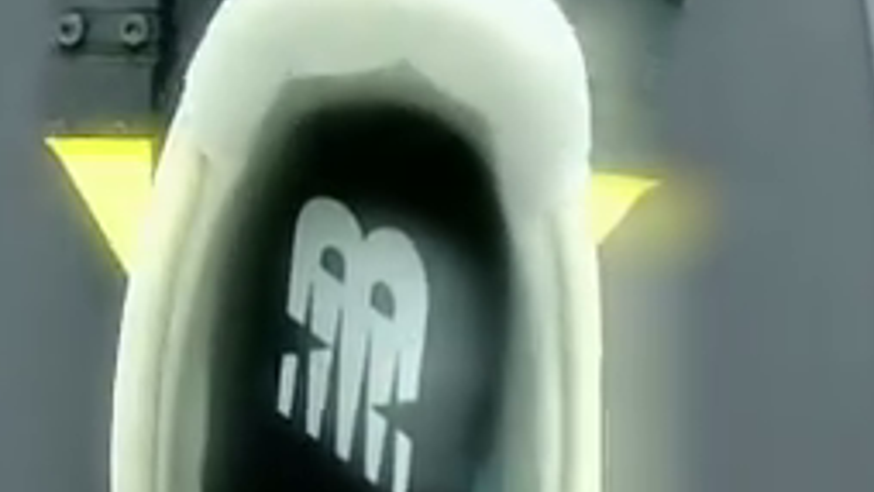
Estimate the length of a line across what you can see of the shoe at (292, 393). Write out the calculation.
Actual span ≈ 6.8 cm
Opposite edges: (116, 404), (597, 376)
Span in the image = √((597 − 116)² + (404 − 376)²) = 482 px
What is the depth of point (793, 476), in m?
0.206
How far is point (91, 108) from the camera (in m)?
0.113
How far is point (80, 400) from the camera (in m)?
0.178
